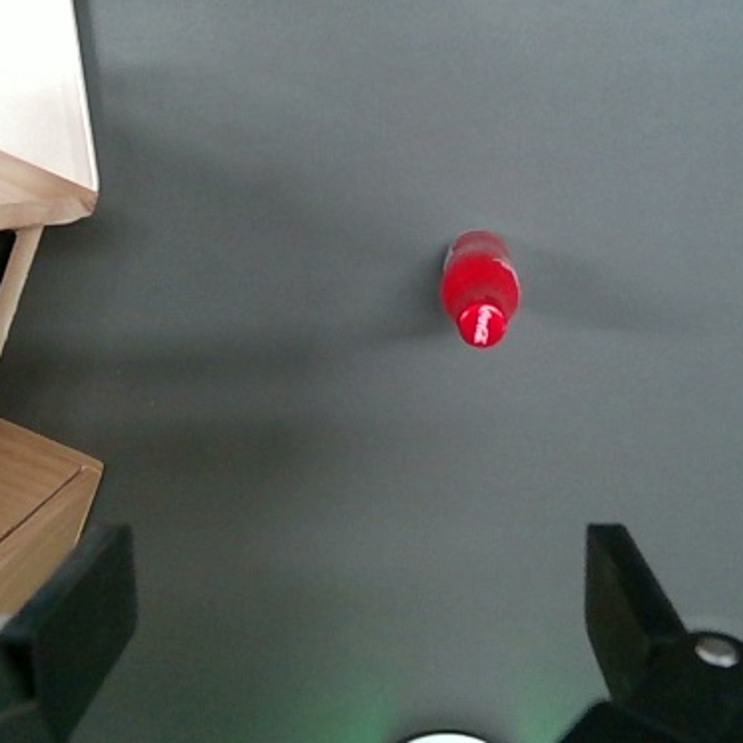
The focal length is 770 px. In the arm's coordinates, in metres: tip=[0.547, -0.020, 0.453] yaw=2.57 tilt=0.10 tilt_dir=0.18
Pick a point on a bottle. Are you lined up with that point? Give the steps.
Bottle: at (481, 283)
Spot straight below the gripper: (431, 228)
Offset right in the image ≈ 0.035 m
Offset up in the image ≈ -0.014 m
Image right, in the arm's axes = (cos(yaw), sin(yaw)) = (cos(2.57), sin(2.57)) = (-0.841, 0.541)
Image up, in the arm's axes = (-sin(yaw), cos(yaw)) = (-0.541, -0.841)
Move = offset right * image right + offset up * image up = 0.035 * (-0.841, 0.541) + (-0.014) * (-0.541, -0.841) = (-0.022, 0.031) m
New position = tip + move = (0.547, -0.020) + (-0.022, 0.031) = (0.525, 0.011) m
Distance to move = sqrt((-0.022)^2 + 0.031^2) = 0.038 m
Lined up (within 0.02 m)? 0.038 >= 0.02, so no
